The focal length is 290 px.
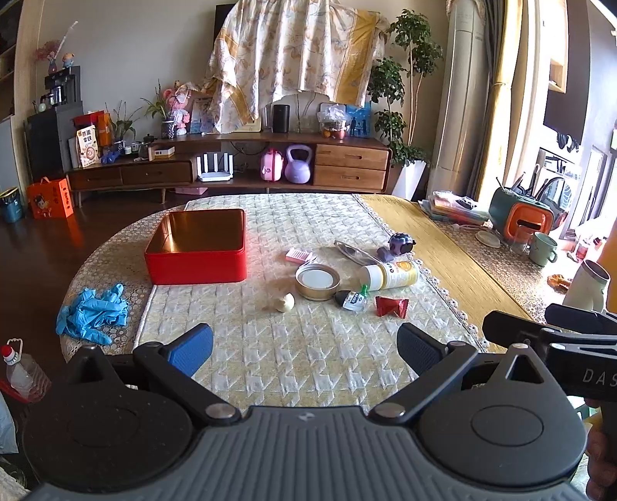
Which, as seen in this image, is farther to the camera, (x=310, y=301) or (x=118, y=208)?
(x=118, y=208)

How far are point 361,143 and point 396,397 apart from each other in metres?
1.982

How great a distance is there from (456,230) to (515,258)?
199 millimetres

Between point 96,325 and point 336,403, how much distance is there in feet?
1.238

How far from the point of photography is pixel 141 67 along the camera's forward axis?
1584 millimetres

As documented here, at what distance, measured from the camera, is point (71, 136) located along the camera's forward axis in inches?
62.10

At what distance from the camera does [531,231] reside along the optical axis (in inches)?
25.48

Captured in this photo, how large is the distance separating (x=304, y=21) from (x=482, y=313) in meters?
1.985

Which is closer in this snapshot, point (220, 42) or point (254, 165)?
point (220, 42)

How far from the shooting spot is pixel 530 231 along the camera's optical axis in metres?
0.648

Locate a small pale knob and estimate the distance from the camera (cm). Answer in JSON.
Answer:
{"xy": [285, 303], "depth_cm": 42.6}

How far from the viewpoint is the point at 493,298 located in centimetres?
49.1

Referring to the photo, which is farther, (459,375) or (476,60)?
(476,60)

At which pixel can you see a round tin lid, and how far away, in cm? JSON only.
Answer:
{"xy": [317, 281], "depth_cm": 47.9}

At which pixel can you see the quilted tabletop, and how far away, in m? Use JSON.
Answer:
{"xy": [309, 358], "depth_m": 0.365}

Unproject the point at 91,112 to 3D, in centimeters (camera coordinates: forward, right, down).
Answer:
(162.3, -171.6, -115.6)

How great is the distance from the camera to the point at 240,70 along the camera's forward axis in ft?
5.364

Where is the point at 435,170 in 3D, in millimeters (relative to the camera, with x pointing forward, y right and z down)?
(1910, 958, -635)

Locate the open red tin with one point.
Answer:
(197,247)

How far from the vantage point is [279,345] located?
382 millimetres

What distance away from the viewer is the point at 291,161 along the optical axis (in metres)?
1.845
